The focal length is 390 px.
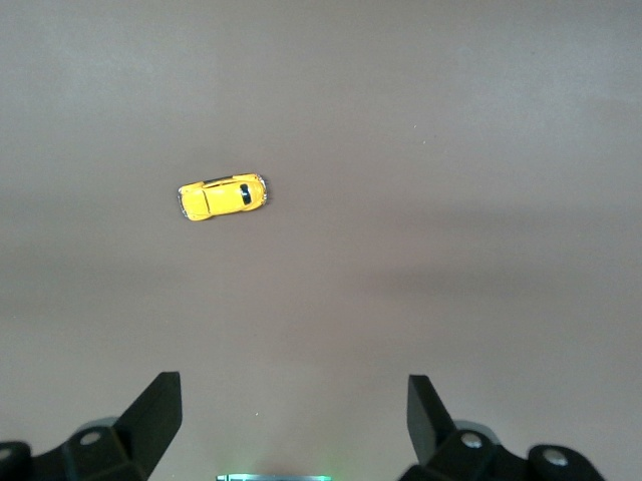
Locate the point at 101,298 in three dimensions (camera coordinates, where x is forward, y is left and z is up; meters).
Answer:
(0.547, 0.315, -0.080)

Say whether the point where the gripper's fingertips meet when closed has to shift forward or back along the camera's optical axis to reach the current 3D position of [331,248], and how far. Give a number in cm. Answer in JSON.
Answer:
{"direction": "forward", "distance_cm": 37.3}

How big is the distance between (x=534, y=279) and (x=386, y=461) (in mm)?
384

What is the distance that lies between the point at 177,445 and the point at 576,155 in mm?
735

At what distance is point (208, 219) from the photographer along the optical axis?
1.706ft

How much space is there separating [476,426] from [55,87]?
77.4cm

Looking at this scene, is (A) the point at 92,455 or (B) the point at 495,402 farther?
(B) the point at 495,402

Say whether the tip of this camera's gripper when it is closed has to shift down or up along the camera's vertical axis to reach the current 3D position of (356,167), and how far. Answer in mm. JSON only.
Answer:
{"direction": "up", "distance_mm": 156}

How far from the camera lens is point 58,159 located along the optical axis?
49.1cm

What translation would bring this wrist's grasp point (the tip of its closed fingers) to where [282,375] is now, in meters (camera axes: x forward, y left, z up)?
(0.428, 0.052, -0.144)

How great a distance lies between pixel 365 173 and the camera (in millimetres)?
508

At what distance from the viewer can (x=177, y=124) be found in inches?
19.04

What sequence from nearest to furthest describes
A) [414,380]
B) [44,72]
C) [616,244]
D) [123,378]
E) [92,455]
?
[92,455]
[414,380]
[44,72]
[616,244]
[123,378]

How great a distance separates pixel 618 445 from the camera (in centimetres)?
65.0

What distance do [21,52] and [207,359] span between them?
1.499 feet

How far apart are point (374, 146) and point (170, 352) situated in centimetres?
41.8

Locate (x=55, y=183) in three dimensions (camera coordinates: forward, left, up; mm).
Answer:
(499, 348, 76)

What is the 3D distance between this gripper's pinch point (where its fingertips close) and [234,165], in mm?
387

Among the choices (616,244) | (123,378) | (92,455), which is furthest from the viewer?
(123,378)

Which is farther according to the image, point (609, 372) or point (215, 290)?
point (609, 372)

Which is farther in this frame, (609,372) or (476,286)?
(609,372)

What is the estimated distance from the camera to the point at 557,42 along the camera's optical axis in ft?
1.539

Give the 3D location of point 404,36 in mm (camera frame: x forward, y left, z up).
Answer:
(462, -97, 247)

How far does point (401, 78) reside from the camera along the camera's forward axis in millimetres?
476

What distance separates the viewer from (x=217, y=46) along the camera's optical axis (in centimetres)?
45.9

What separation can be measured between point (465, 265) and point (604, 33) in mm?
329

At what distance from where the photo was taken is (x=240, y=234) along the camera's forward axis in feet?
1.730
